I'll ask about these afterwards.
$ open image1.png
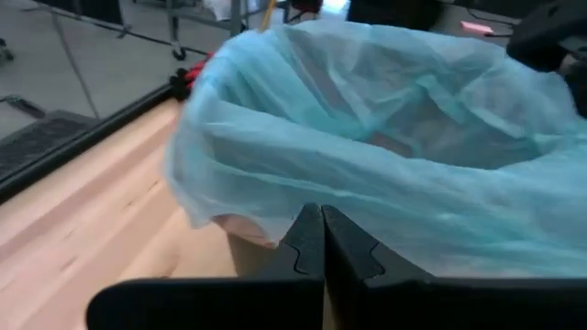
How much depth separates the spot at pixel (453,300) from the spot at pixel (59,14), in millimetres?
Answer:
2913
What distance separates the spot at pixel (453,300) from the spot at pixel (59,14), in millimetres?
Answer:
4084
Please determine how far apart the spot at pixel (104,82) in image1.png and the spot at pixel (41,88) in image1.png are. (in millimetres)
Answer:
363
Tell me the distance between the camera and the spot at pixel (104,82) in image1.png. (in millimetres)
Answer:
2098
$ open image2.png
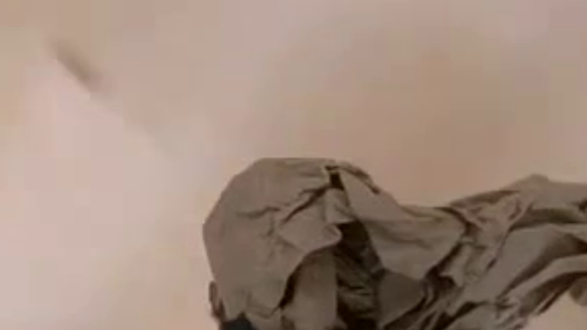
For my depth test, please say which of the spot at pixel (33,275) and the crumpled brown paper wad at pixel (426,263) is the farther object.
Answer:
spot at pixel (33,275)
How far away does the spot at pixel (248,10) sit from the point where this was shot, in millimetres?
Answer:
175
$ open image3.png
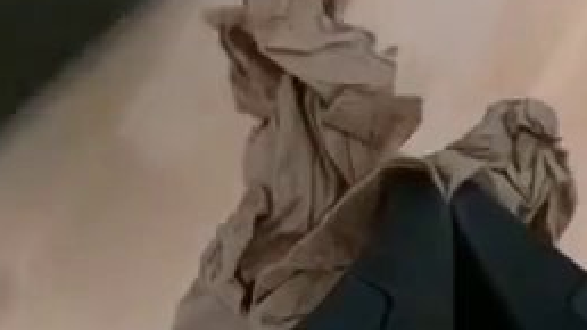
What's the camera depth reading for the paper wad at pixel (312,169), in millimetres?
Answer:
125
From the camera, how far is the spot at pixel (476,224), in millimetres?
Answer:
88
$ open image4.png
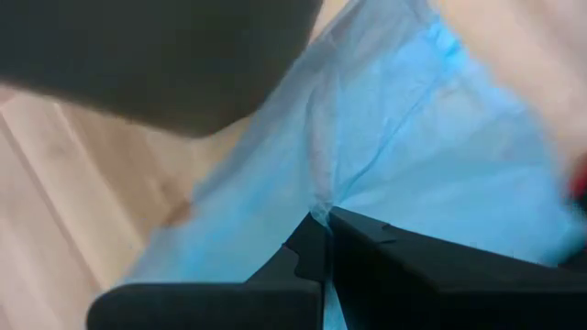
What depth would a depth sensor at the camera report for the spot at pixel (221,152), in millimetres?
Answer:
286
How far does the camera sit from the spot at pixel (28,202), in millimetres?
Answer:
277
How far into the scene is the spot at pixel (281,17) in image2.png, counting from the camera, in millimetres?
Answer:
174
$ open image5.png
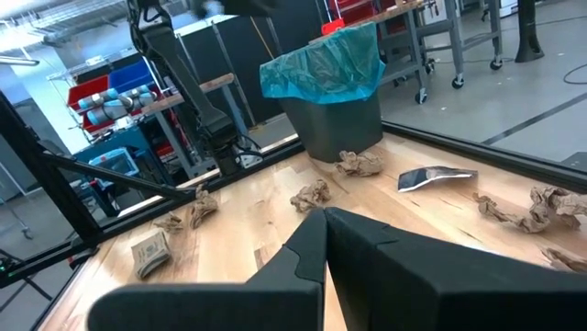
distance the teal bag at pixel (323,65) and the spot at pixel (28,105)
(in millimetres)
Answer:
4975
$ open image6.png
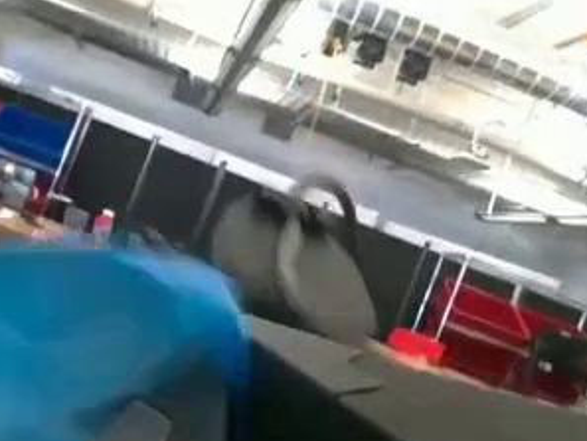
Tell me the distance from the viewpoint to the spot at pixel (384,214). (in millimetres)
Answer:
5021
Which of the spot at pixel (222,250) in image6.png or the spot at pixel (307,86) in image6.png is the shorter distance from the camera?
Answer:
spot at pixel (222,250) in image6.png
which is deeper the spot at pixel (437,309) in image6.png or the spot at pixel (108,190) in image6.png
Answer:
spot at pixel (437,309) in image6.png
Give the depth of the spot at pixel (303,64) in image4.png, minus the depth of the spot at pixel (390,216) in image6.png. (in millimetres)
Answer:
-4731
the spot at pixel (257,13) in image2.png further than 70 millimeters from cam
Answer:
yes
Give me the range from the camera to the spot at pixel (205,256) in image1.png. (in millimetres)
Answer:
339
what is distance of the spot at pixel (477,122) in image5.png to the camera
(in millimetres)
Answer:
2347
